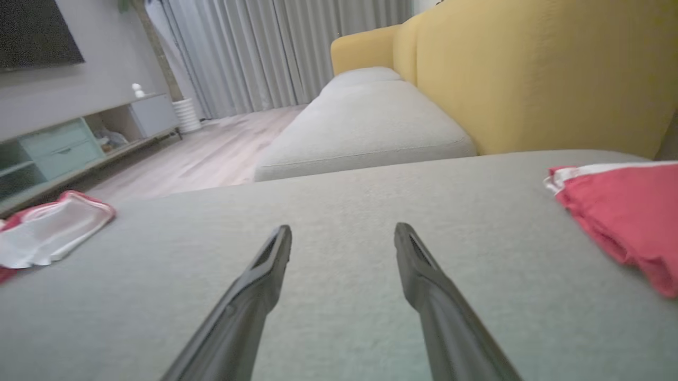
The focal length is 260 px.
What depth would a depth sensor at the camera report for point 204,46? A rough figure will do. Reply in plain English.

It's 3.4m away.

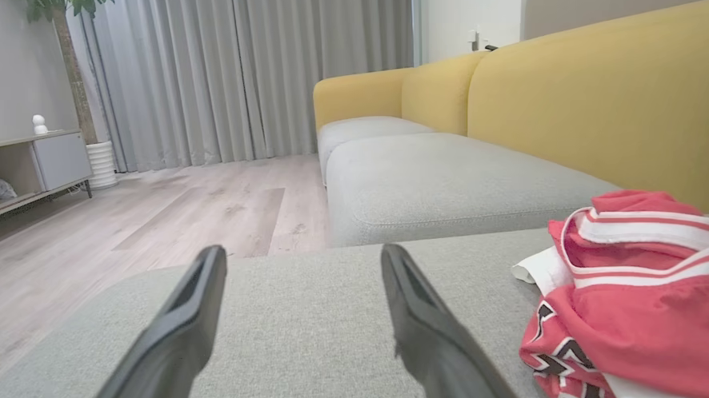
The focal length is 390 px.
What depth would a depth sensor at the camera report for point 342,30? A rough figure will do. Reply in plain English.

It's 3.7m away.

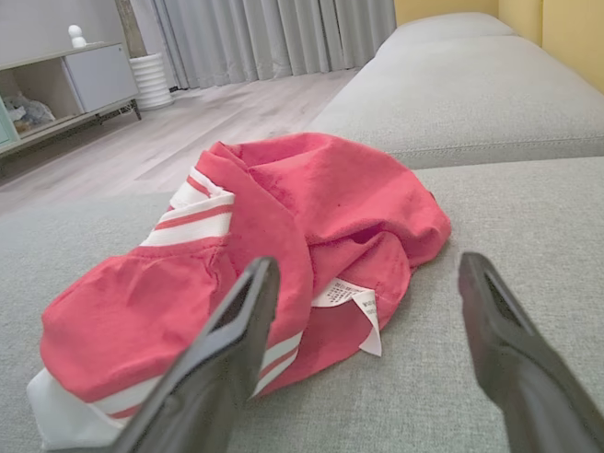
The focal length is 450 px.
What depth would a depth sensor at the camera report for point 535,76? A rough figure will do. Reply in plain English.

It's 0.8m away.

